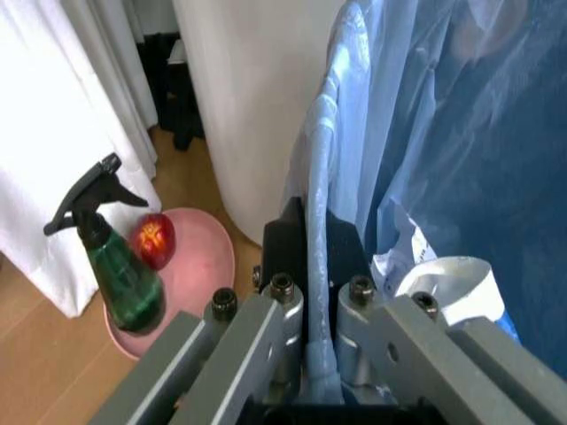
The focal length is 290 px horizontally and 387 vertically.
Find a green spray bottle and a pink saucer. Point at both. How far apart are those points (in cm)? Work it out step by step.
Green spray bottle: pixel (130, 287), depth ~ 38.9 cm
Pink saucer: pixel (199, 269), depth ~ 48.7 cm
Difference in the image plane ~ 6.7 cm
Depth difference = 48.7 - 38.9 = 9.8 cm
Distance = sqrt(difference in the image plane**2 + depth difference**2) = sqrt(6.7**2 + 9.8**2) = 11.9 cm
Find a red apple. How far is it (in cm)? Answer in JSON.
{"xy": [152, 241], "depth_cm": 43.7}
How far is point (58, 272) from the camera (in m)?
0.408
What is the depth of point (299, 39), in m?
0.268
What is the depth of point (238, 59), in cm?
30.3
